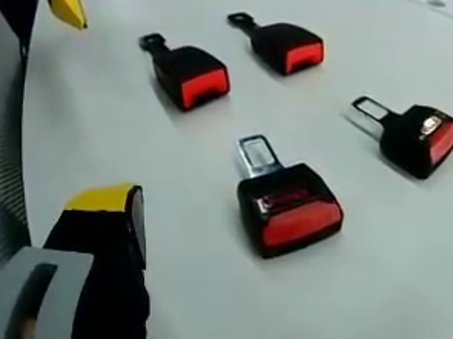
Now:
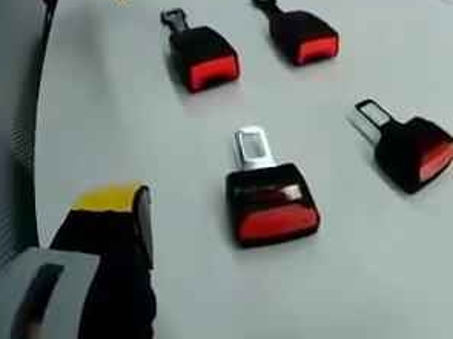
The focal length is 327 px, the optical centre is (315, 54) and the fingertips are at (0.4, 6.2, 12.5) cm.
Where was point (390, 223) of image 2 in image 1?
[410, 209]
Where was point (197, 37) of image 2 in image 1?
[181, 57]
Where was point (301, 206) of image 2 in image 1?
[322, 202]
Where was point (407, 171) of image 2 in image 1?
[416, 157]
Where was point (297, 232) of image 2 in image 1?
[321, 231]
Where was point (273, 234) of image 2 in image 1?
[297, 236]
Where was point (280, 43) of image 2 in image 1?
[264, 56]
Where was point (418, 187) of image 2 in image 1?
[429, 171]
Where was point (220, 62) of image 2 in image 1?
[209, 76]
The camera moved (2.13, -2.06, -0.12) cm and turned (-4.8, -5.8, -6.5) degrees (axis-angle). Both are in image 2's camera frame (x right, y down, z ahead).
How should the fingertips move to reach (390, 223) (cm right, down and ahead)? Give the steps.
Match in image 1: (410, 209)
Lens distortion: large, but it has little effect on this depth
With the camera's turn undone = (410, 209) rotated by (4.8, 5.8, 6.5) degrees = (426, 192)
Disparity in x = 426 − 390 = 36 px
Pixels from centre = 426 − 315 = 111 px
Depth = (focal length × move right − pixels from centre × move ahead) / disparity = (327 × 2.13 − 111 × (-0.12)) / 36 = (696.51 − (-13.32)) / 36 = 709.83 / 36 = 19.7 cm
Right of the camera ≈ 5.1 cm
Down from the camera ≈ 11.5 cm
Offset = (right, down, depth) − fingertips = (5.1, 11.5, 19.7) − (0.4, 6.2, 12.5) = (4.7, 5.3, 7.2) cm
Would closing now pinch that exact spot? no
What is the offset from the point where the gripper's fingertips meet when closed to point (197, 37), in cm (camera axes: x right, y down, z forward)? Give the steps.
Match in image 1: (181, 57)
Lens distortion: small
With the camera's turn undone = (181, 57) rotated by (4.8, 5.8, 6.5) degrees = (220, 17)
Disparity in x = 220 − 197 = 23 px
Pixels from centre = 220 − 315 = -95 px
Depth = (focal length × move right − pixels from centre × move ahead) / disparity = (327 × 2.13 − (-95) × (-0.12)) / 23 = (696.51 − 11.4) / 23 = 685.11 / 23 = 29.8 cm
Right of the camera ≈ -11.3 cm
Down from the camera ≈ -1.6 cm
Offset = (right, down, depth) − fingertips = (-11.3, -1.6, 29.8) − (0.4, 6.2, 12.5) = (-11.7, -7.8, 17.3) cm
Would closing now pinch that exact spot? no
